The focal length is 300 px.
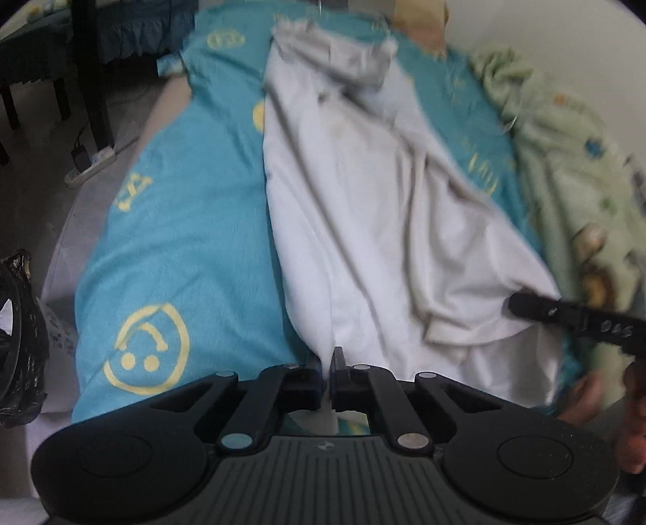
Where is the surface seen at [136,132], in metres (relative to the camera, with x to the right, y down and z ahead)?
(-0.657, -0.516, 0.797)

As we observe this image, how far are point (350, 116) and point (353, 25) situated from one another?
0.59 m

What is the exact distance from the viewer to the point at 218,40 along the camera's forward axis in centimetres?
44.2

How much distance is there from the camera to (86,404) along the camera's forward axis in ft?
0.60

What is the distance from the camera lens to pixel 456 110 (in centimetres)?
61.1

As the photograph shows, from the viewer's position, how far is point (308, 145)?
0.30 metres

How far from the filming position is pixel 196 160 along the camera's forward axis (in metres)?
0.31

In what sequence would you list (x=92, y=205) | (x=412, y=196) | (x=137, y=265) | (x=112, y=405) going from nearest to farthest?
(x=112, y=405)
(x=137, y=265)
(x=412, y=196)
(x=92, y=205)

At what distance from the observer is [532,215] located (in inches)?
20.04

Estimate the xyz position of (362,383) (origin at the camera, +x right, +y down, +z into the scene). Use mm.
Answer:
(12, 35, 98)

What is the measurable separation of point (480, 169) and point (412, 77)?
1.129 ft

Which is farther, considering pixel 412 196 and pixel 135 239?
pixel 412 196

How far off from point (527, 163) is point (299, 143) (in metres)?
0.56

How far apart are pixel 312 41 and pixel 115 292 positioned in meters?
0.56

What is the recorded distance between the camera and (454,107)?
616 millimetres

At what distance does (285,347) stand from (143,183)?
242 mm

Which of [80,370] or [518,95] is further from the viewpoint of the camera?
[518,95]

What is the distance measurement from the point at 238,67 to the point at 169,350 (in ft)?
1.51

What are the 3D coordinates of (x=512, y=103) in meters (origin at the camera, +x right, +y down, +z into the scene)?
(0.542, -0.518, 0.638)

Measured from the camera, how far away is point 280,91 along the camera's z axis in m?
0.35

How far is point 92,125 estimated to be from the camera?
0.63 metres

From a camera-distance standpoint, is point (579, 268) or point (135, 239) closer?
point (135, 239)

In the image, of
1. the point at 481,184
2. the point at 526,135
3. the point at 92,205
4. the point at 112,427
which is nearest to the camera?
the point at 112,427
